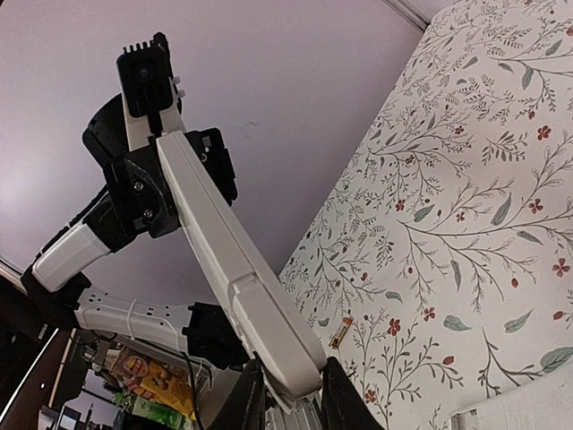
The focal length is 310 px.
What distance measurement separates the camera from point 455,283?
0.817 feet

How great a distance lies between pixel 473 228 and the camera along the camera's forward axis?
0.849ft

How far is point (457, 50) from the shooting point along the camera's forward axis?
0.404 meters

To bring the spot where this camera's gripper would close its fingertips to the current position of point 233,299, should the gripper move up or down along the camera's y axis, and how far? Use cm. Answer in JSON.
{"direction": "up", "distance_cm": 2.4}

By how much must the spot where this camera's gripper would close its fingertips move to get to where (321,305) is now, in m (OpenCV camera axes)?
(0.049, 0.084, 0.346)

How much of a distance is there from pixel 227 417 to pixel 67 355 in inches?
37.53

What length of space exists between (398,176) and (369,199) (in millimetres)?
64

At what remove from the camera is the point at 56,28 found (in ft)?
1.466

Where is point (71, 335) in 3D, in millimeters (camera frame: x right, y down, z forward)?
(-634, 357, 690)

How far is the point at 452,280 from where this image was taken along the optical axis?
254 mm

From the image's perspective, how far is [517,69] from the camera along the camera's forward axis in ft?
0.883

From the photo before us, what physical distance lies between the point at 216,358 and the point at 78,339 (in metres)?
0.617

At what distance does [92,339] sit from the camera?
0.737 meters

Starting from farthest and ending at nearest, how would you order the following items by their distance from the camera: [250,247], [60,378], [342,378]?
1. [60,378]
2. [250,247]
3. [342,378]

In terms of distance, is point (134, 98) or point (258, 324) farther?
point (134, 98)

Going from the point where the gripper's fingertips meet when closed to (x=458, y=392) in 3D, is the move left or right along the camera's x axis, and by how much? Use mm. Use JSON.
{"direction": "right", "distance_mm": 134}

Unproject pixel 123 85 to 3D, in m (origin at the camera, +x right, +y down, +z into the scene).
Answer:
(-0.118, -0.091, 0.183)

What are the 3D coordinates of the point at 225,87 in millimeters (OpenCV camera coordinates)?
(-126, -252, 569)

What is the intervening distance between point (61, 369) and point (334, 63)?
1096 millimetres

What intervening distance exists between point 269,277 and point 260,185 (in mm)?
547

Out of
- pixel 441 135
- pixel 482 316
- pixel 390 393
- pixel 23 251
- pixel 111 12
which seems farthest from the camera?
pixel 23 251

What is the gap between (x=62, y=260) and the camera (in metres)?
0.331

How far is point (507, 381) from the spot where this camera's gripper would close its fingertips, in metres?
0.182

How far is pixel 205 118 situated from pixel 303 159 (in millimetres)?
220

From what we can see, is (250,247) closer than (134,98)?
Yes

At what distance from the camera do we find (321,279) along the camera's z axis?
47.4 centimetres

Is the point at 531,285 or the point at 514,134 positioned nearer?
the point at 531,285
